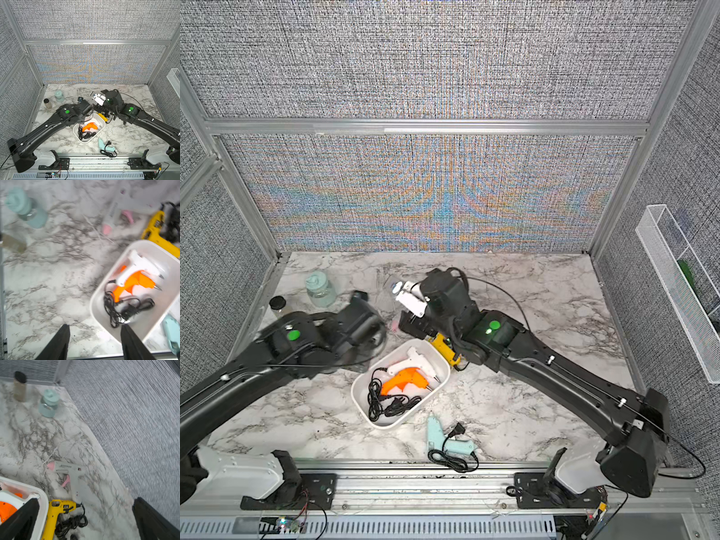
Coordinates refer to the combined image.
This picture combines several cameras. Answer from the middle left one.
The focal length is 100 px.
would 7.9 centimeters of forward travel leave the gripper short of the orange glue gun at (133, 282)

yep

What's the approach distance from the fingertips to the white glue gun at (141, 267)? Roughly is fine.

I'd say 19 centimeters.

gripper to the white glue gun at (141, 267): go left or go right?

Right, I think.

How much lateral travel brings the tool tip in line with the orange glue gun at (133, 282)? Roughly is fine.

That's 12 centimeters right.

